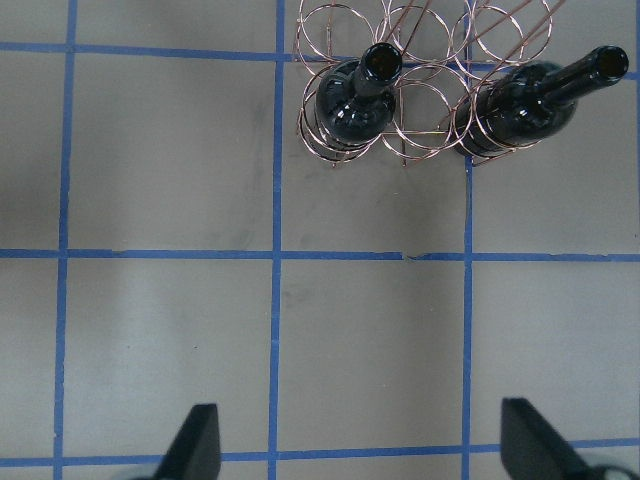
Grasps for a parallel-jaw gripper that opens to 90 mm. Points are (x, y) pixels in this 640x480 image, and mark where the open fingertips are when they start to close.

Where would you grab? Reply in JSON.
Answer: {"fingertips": [[342, 56], [399, 107]]}

